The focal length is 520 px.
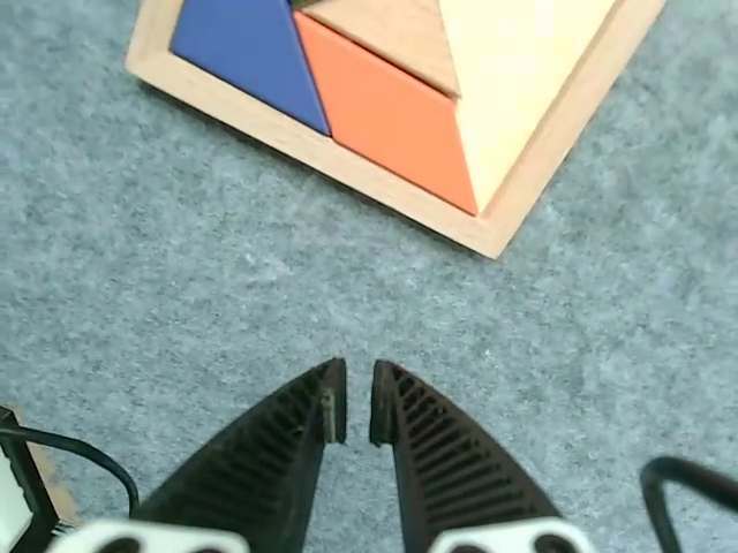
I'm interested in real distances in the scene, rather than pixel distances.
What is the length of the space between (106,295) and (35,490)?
0.10 metres

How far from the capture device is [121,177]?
16.4 cm

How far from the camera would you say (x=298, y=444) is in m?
0.10

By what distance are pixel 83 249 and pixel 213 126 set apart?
0.06m

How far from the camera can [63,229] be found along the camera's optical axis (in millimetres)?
171

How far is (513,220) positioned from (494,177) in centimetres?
1.4

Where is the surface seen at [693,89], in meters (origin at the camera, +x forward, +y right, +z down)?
(0.151, 0.090, -0.055)

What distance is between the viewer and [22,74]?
0.499 ft

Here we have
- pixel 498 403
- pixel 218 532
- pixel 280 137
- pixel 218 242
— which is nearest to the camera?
pixel 218 532

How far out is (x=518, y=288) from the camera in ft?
0.58

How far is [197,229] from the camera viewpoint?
17.1cm

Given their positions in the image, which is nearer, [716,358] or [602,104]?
[602,104]

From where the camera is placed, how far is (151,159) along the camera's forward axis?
6.37 inches

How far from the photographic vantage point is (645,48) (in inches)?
5.81

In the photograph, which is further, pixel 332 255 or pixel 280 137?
pixel 332 255

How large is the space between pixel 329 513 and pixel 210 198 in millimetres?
140

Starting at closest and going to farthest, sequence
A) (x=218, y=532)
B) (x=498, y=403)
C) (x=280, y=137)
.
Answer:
(x=218, y=532) < (x=280, y=137) < (x=498, y=403)

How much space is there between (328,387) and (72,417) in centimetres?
14.5

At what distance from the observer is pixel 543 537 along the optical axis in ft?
0.24

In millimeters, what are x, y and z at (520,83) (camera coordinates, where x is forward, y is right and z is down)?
(148, 39, -55)

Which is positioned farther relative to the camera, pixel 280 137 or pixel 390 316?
pixel 390 316

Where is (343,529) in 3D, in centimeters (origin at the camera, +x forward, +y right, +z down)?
(22.4, -1.7, 10.8)

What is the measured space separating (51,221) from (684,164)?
20.2 cm
